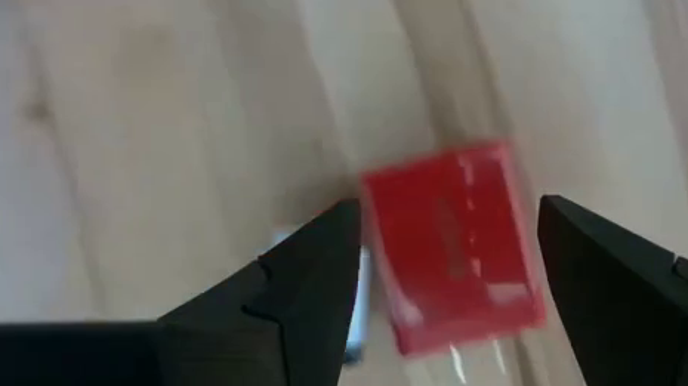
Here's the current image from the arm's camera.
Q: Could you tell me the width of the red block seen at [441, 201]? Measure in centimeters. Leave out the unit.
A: 4.2
